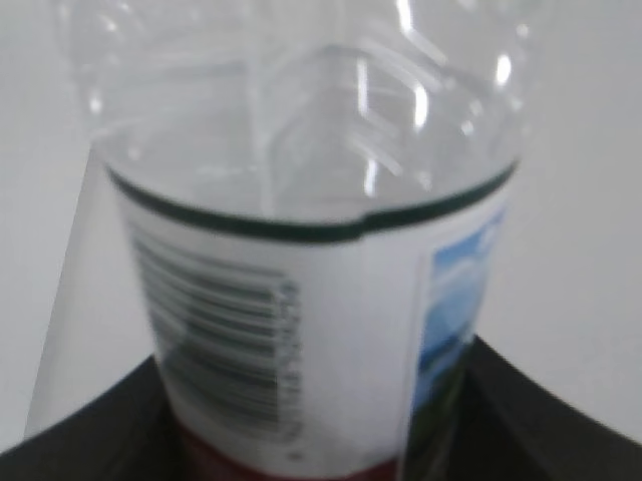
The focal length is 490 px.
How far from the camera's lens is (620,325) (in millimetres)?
241

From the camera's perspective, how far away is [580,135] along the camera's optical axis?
261 millimetres

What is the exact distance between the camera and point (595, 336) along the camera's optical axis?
0.245 m

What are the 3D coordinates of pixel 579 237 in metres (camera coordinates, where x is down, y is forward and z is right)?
(0.008, 0.255, 0.132)

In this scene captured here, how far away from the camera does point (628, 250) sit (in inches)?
9.66

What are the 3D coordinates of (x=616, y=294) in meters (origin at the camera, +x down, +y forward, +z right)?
(0.035, 0.244, 0.144)

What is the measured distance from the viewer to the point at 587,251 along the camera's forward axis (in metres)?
0.252

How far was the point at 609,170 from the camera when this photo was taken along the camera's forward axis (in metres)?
0.254

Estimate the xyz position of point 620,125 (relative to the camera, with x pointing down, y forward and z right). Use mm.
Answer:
(-50, 256, 153)

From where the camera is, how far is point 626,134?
0.254m

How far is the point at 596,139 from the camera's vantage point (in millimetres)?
258

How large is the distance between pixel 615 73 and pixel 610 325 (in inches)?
5.15

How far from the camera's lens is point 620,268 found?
24.5cm
